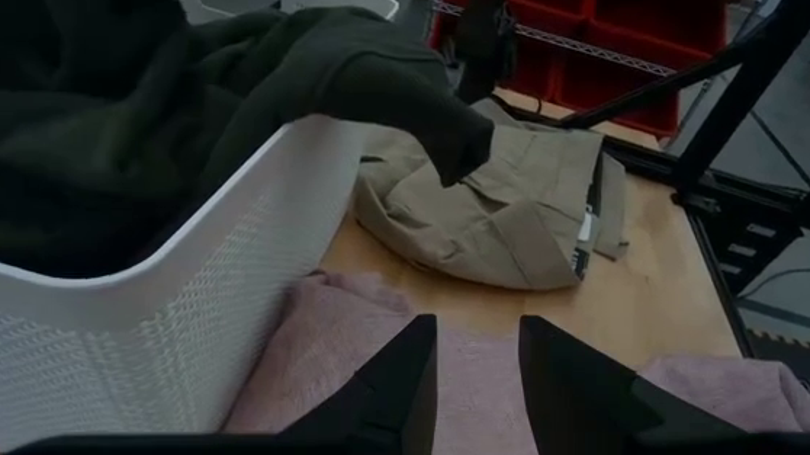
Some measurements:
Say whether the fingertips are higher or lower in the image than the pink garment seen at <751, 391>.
Higher.

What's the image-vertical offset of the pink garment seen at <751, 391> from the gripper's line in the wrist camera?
Down by 11.8 centimetres.

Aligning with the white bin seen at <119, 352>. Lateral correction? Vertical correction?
Left by 12.1 centimetres; down by 3.1 centimetres.

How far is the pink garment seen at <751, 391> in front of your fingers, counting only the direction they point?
Roughly 14.1 centimetres.

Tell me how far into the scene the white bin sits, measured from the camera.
Roughly 16.2 centimetres.

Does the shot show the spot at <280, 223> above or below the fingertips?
Above.

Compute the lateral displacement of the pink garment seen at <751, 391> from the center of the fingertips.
Right by 17.9 centimetres.

